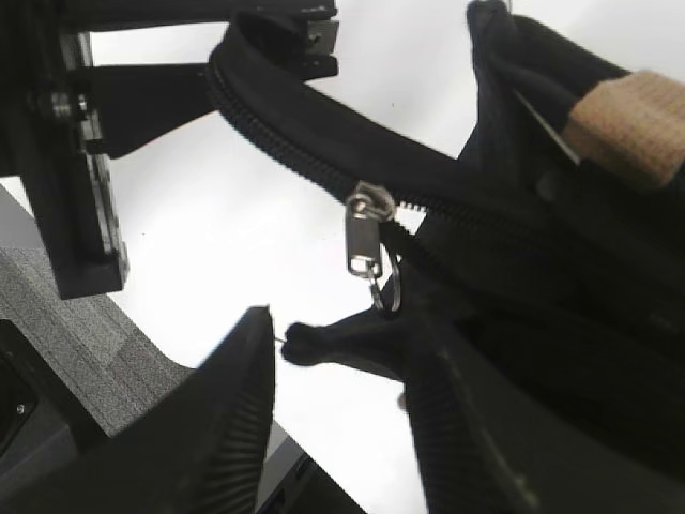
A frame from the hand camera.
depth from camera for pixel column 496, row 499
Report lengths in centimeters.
Estimated at 6.2 cm.
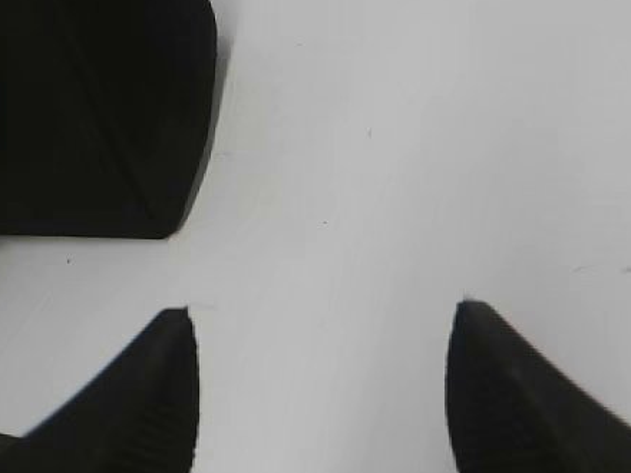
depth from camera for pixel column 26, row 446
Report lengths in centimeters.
Estimated at 7.8 cm.
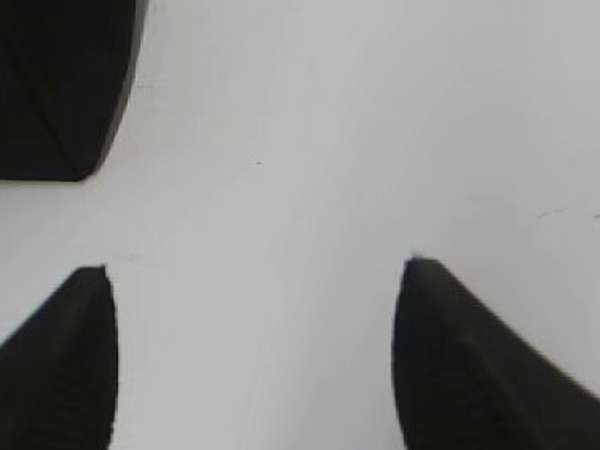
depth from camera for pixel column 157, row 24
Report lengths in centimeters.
Estimated at 44.7 cm.
